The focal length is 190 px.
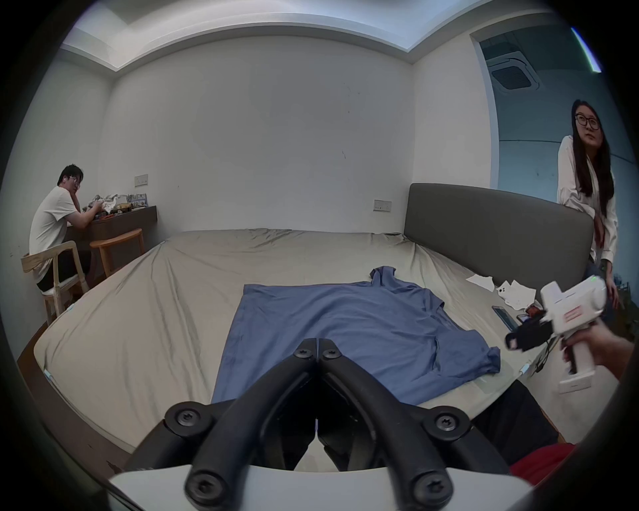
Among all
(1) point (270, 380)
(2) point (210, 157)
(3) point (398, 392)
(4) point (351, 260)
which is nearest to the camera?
(1) point (270, 380)

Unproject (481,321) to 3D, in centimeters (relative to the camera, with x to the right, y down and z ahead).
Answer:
(56.4, 22.6, 47.8)

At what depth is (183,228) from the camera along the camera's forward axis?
133.0cm

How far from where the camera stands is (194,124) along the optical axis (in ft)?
3.46

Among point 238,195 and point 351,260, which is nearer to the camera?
point 351,260

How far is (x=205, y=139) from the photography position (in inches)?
44.38

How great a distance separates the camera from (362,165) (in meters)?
1.43

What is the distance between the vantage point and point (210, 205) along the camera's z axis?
1.32 metres

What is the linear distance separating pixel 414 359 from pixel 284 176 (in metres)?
1.40

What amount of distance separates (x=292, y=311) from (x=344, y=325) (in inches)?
6.14

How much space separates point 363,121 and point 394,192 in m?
0.69

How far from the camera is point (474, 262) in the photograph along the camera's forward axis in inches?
34.81

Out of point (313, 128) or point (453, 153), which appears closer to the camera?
point (453, 153)

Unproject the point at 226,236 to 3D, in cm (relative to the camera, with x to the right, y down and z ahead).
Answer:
(-66.2, -14.6, 124.0)

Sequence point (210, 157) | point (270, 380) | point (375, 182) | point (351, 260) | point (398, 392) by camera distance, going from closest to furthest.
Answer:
1. point (270, 380)
2. point (398, 392)
3. point (351, 260)
4. point (210, 157)
5. point (375, 182)

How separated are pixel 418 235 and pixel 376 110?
1145 mm

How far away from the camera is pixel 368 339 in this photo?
0.44 m

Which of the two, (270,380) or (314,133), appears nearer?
(270,380)

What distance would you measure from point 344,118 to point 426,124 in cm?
72.8

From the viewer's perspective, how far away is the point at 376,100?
123.9 centimetres

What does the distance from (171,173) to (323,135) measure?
50.76 inches

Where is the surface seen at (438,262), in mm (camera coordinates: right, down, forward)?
(717, 39, 1006)

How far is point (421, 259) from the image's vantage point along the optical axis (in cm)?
104.4
